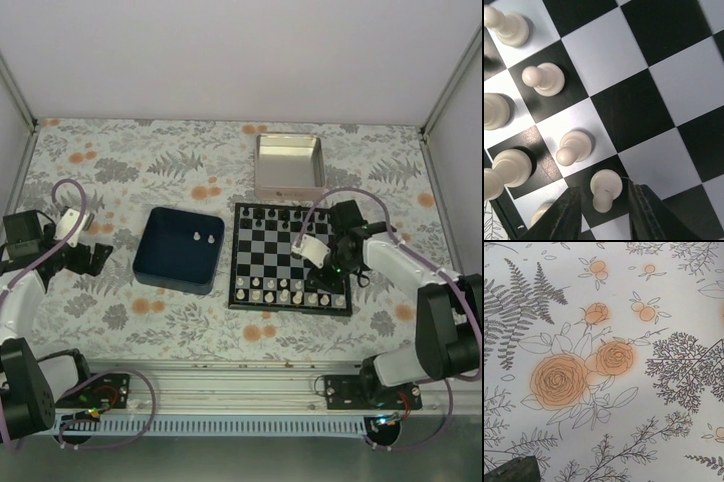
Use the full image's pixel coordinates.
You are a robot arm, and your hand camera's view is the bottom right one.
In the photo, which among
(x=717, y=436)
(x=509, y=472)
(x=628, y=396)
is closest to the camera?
(x=509, y=472)

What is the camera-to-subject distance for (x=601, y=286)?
0.800 ft

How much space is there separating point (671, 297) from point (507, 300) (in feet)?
0.417

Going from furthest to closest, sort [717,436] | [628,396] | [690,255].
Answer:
[690,255], [628,396], [717,436]

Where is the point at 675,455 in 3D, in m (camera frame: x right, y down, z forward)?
(0.045, 0.059, 0.185)

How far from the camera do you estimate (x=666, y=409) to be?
0.646ft

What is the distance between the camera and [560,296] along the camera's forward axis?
0.810 ft

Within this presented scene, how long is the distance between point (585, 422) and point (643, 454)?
0.145ft

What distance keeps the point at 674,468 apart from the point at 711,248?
0.179 meters

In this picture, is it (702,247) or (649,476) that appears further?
(702,247)

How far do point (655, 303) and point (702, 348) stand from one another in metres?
0.052

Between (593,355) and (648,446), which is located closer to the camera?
(648,446)

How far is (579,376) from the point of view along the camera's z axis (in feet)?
0.715

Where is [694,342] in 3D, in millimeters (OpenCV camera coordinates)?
(66, -15, 211)

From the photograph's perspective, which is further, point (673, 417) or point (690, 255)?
point (690, 255)

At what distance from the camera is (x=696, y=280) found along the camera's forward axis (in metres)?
0.231

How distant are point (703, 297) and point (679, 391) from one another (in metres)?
0.080

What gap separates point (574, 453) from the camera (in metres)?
0.199

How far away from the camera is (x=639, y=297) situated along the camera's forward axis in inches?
9.19

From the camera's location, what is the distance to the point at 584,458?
0.196 meters

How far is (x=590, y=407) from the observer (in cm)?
20.8

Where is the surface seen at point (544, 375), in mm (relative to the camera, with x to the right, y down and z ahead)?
(-40, 9, 223)
